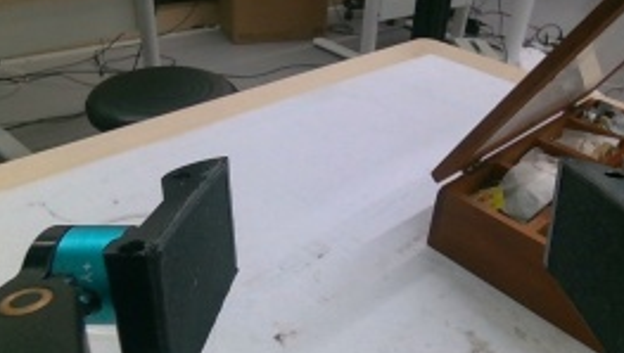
Is point <544, 129> nearer to the point the photo was taken from than point <129, 41>? True or false? -> true
What depth would a depth sensor at the camera report for point <297, 268>? A rough figure will do. Tell me briefly. -> The camera is 14 inches from point <297, 268>.
Point <297, 268> is how far from point <497, 41>? A rough figure will do. Tell me briefly. -> 103 inches or so.
Is point <345, 271> in front of point <497, 41>, as seen from the camera? True or false? -> true
